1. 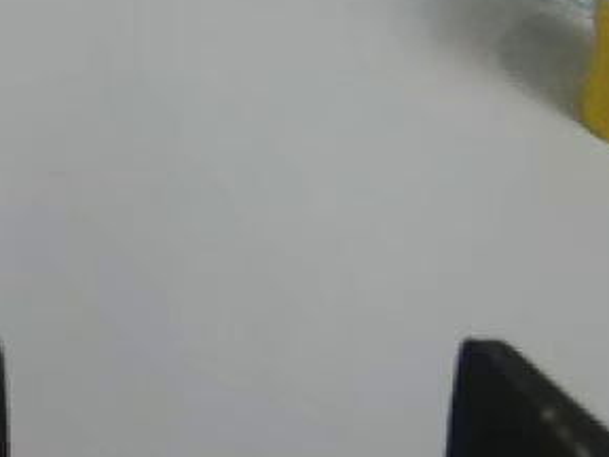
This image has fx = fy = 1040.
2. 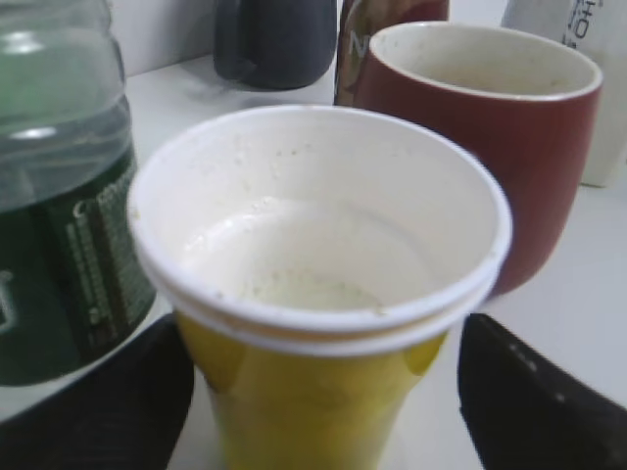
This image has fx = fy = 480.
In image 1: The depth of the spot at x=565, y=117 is 19.3 in.
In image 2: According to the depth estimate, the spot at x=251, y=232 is 4.5 in from the camera.
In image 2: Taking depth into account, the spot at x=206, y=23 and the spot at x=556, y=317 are 13.2 in apart.
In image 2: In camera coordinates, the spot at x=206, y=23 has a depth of 15.3 in.
